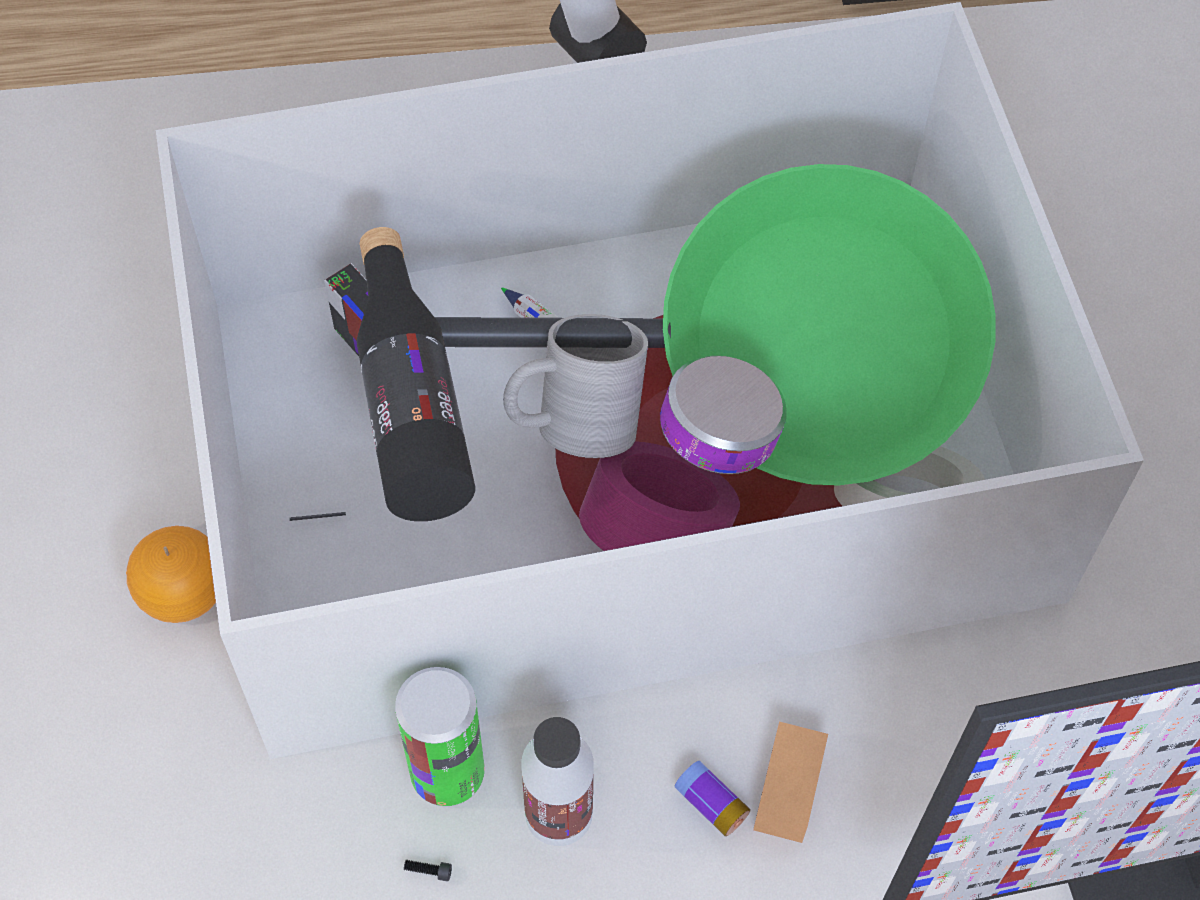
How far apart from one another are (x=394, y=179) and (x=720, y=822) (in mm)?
540

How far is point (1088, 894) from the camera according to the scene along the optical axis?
1325 mm

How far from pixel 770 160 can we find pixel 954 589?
39.4cm

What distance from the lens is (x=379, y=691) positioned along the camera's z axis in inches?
51.72

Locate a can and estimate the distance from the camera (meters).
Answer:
(441, 735), 1.246 meters

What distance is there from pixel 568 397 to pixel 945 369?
28.6cm

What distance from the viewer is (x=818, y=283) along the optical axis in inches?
56.69

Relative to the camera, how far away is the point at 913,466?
145.6 cm

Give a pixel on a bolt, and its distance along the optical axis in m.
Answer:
(430, 869), 1.330 m

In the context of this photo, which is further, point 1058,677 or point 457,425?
point 1058,677

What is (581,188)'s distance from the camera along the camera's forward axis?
1.53 metres

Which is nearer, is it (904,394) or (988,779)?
(988,779)

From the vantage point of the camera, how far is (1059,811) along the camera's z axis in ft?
3.43

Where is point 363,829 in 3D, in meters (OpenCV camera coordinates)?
(-0.166, 0.266, 1.353)

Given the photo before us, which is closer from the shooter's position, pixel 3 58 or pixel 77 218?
pixel 77 218

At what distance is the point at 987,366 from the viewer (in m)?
1.38

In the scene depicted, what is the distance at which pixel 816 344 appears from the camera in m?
1.43

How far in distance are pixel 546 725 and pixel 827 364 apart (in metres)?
0.37

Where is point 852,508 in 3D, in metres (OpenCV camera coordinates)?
(0.161, 0.037, 1.232)
